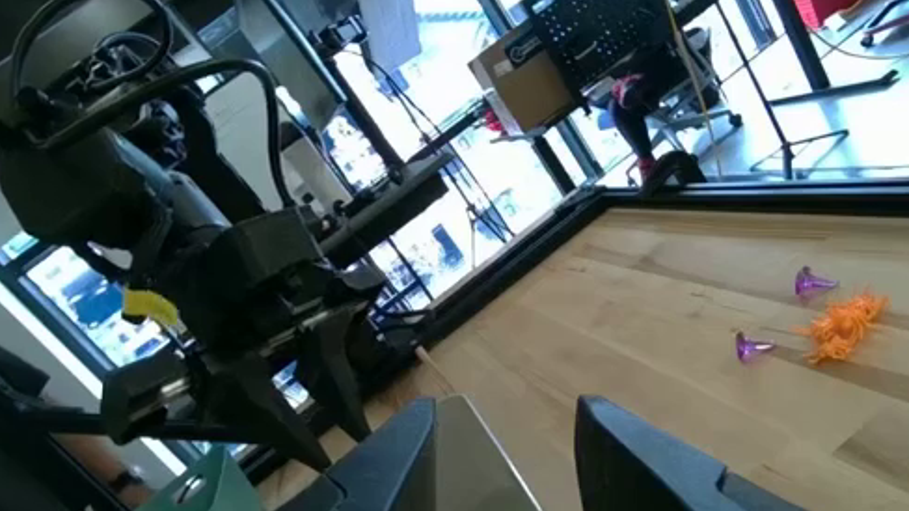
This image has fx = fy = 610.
What is the current distance between the fingertips and the small purple trinket located at (749, 347) (cm)? Digits only. Answer: 33.2
